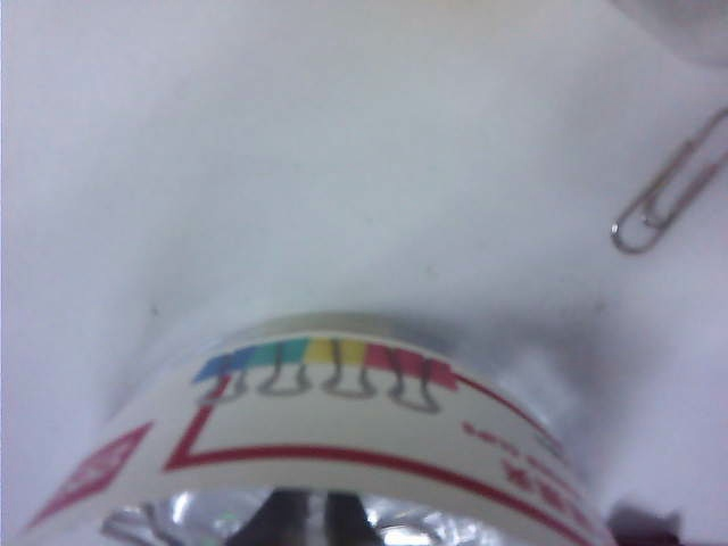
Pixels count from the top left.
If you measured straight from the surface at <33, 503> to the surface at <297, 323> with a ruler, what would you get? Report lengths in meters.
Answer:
0.071 m
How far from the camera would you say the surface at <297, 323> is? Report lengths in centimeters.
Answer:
9.3 cm
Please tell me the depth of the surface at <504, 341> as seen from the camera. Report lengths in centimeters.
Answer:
9.4 cm
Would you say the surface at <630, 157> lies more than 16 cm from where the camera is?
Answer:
nope
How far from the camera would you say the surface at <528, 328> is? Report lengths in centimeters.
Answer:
9.4 cm
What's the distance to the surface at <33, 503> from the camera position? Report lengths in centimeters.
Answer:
10.8 cm
